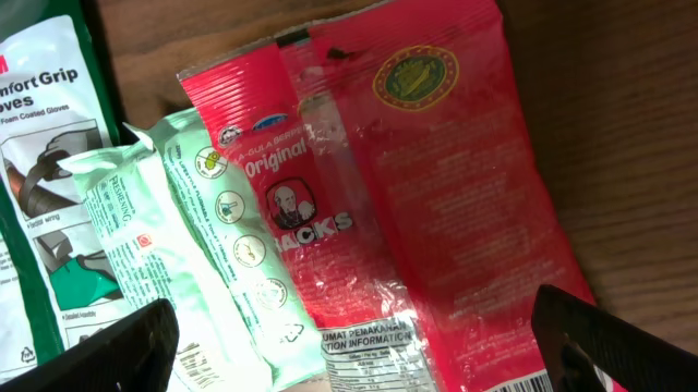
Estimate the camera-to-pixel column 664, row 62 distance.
Depth: 0.119 m.
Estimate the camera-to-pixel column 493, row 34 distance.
Depth: 0.118 m.
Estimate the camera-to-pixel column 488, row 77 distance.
Depth: 0.117 m.
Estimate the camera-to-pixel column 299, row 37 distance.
Depth: 0.122 m.
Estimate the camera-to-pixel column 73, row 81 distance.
Depth: 0.164 m.
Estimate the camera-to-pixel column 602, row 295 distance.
Depth: 0.129 m.
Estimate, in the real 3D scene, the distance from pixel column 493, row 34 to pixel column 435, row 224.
roughly 0.067 m
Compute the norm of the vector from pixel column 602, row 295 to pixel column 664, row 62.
It's about 0.084 m.
